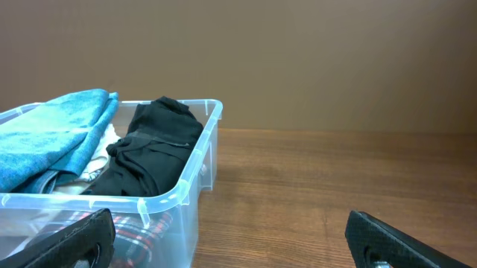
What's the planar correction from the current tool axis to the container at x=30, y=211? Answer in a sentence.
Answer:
In the tool frame, pointing the fingers straight at the container at x=30, y=211 calls for a shift of 7.4 in to the left and 3.4 in down.
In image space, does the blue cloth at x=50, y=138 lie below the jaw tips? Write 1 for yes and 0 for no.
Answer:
0.
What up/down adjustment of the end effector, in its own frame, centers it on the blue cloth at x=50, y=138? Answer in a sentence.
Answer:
The TCP, moving up or down in the gripper's own frame to center on the blue cloth at x=50, y=138, needs to go 2.9 in down.
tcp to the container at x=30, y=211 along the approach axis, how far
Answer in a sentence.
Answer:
Depth-wise, along the approach, the container at x=30, y=211 lies in front of the fingers by 3.8 in.
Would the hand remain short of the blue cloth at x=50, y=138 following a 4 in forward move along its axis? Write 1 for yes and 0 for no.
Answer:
1
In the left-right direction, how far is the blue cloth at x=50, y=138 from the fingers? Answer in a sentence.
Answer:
The left-right offset of the blue cloth at x=50, y=138 with respect to the end effector is 10.3 in to the left.
